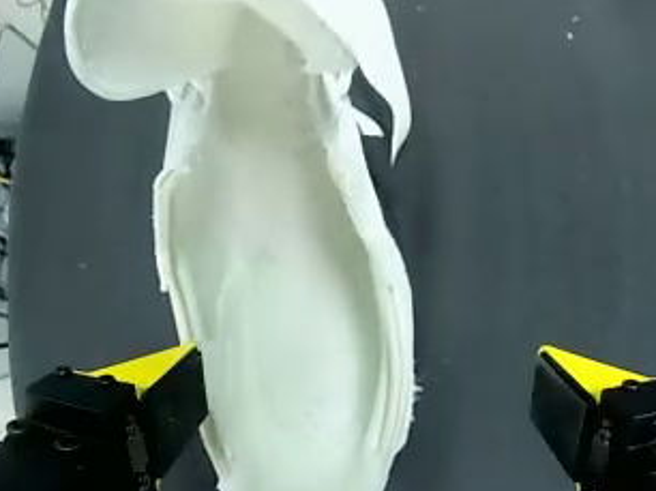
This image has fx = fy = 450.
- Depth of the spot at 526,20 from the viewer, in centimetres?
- 23.4 cm.
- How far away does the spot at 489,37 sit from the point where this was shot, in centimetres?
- 23.4 cm.
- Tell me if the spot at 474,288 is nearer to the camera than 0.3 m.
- Yes.
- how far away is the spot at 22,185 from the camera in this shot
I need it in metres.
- 0.237 m.
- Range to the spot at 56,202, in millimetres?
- 236 mm.
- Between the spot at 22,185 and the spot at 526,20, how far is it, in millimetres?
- 331 mm.
